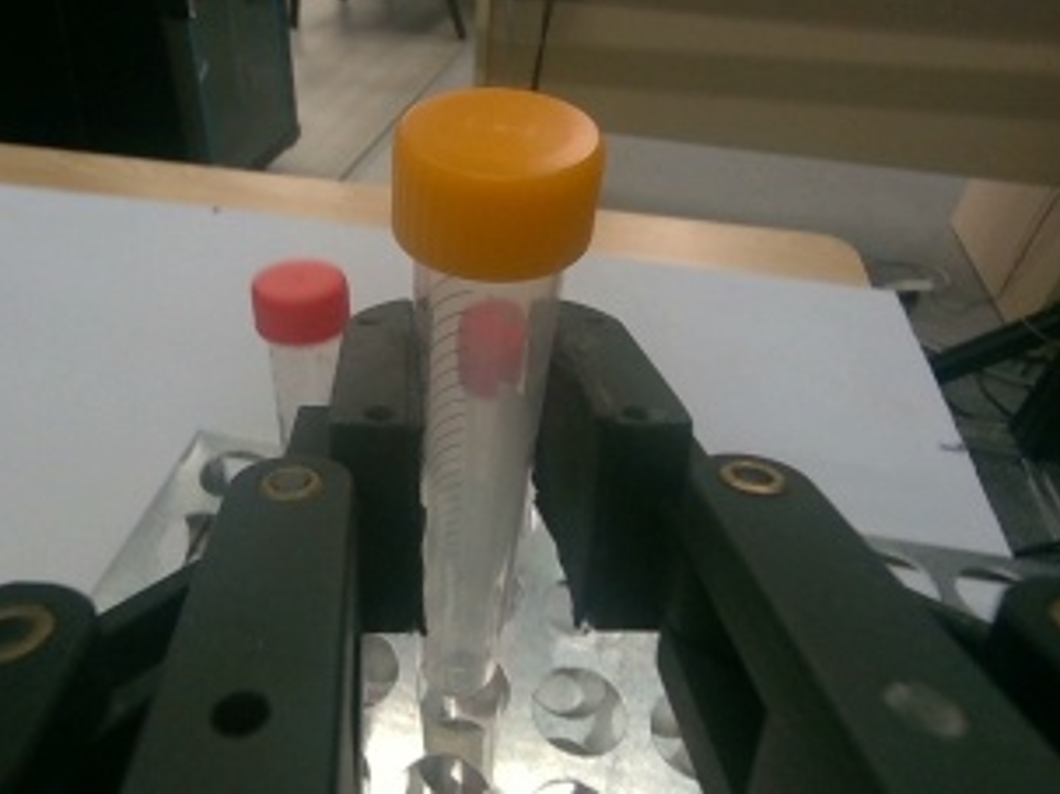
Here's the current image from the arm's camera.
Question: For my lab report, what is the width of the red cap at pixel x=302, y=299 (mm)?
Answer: 20 millimetres

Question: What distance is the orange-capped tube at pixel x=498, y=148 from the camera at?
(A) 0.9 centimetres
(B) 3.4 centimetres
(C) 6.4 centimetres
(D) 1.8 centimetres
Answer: C

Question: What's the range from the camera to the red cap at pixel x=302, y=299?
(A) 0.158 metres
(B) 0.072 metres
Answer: A

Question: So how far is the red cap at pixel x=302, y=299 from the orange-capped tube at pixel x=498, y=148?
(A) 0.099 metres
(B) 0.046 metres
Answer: A

